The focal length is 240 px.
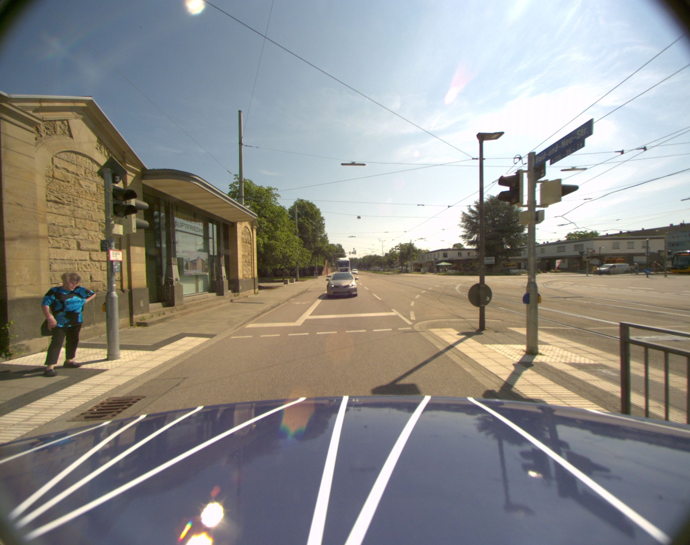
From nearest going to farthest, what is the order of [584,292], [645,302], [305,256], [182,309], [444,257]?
[182,309] → [645,302] → [584,292] → [305,256] → [444,257]

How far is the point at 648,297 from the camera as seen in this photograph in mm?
12135

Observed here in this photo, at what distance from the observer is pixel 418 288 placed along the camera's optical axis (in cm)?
1966

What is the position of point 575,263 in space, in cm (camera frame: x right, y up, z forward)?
(5177, 266, 5465)

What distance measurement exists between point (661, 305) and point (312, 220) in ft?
145

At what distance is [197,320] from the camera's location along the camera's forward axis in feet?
26.3

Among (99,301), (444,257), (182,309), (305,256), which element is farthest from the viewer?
(444,257)

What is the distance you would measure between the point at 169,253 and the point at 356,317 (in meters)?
7.14

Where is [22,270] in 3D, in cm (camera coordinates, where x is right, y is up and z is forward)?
(-588, 8, 439)

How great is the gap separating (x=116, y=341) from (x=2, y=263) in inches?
94.5

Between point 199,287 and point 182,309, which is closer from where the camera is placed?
point 182,309

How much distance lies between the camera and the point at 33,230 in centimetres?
459

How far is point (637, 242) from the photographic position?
48706 millimetres

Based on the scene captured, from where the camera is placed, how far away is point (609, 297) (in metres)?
12.5

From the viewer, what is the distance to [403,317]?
8420 millimetres

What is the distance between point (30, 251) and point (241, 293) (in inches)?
351

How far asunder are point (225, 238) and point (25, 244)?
8.12m

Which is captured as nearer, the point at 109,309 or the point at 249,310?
the point at 109,309

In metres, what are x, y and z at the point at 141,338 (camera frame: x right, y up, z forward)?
(-5.05, -1.57, 5.98)

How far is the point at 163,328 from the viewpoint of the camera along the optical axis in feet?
22.7

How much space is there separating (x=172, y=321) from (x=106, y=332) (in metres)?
1.81

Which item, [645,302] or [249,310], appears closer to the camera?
[249,310]

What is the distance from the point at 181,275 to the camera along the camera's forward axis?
30.8 feet
